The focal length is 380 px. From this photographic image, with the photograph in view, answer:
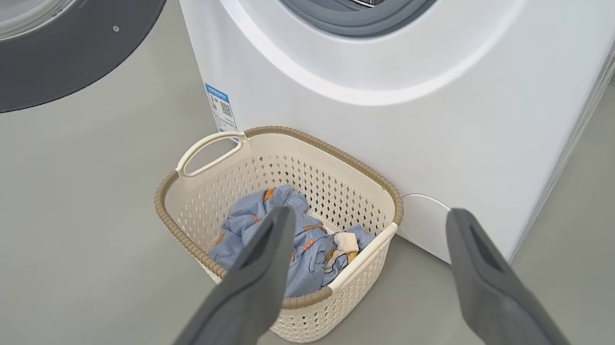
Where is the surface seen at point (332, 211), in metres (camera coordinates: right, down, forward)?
(0.037, 0.058, 0.565)

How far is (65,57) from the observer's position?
46.0cm

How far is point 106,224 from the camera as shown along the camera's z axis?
633 millimetres

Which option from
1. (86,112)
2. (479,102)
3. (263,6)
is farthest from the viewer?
(86,112)

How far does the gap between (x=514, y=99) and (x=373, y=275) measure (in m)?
0.24

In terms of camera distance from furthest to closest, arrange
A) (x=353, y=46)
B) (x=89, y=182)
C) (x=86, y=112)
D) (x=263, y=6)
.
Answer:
1. (x=86, y=112)
2. (x=89, y=182)
3. (x=263, y=6)
4. (x=353, y=46)

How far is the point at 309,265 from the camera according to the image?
42.0 centimetres

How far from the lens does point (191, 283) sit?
53.7 cm

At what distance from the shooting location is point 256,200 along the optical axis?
576mm

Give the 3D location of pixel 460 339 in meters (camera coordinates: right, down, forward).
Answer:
(0.178, 0.195, 0.434)

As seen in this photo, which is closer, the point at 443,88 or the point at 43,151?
the point at 443,88

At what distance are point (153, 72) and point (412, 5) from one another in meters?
0.82

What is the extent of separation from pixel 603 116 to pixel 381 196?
1.984 ft

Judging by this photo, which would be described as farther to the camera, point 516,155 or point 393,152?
point 393,152

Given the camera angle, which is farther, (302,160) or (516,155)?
(302,160)

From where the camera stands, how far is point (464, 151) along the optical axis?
1.212 ft

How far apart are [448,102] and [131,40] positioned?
38.5 cm

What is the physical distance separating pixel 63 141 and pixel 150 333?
504 millimetres

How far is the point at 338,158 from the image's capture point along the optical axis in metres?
0.52

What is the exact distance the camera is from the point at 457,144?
0.37m

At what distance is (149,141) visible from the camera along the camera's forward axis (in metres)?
0.78

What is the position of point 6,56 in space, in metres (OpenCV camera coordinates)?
(-0.315, -0.123, 0.430)

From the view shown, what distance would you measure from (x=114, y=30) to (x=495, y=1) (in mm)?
421
